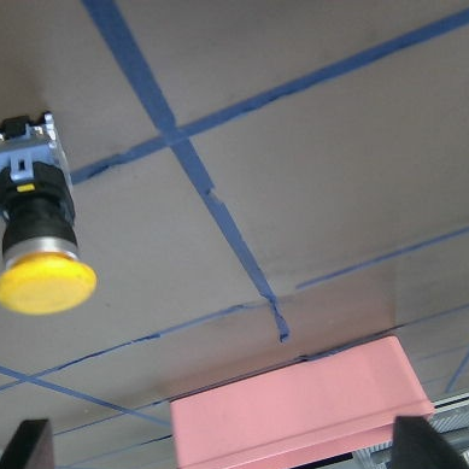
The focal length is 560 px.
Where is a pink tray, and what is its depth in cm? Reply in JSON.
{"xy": [283, 418], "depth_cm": 68.3}
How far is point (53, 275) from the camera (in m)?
0.204
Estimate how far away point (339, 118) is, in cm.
27.7
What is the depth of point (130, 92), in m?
0.231
